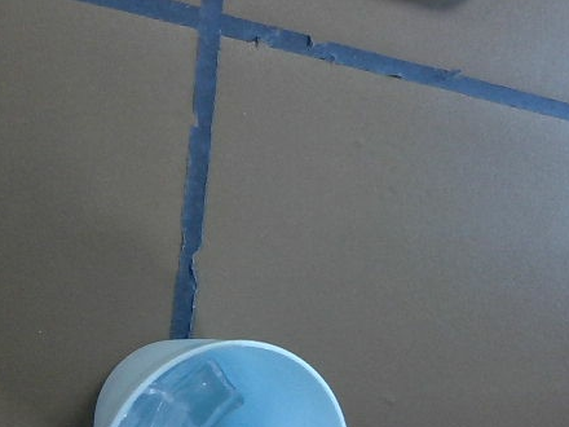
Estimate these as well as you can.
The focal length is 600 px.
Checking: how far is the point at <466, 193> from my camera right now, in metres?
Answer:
Approximately 0.315 m.
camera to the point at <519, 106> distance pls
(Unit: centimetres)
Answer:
That's 33.3 cm.
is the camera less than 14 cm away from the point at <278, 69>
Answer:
Nope.
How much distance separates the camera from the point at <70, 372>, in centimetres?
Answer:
About 23.0 cm from the camera.
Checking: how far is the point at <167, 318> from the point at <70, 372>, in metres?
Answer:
My estimate is 0.042 m.
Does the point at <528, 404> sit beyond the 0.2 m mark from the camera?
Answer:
Yep.
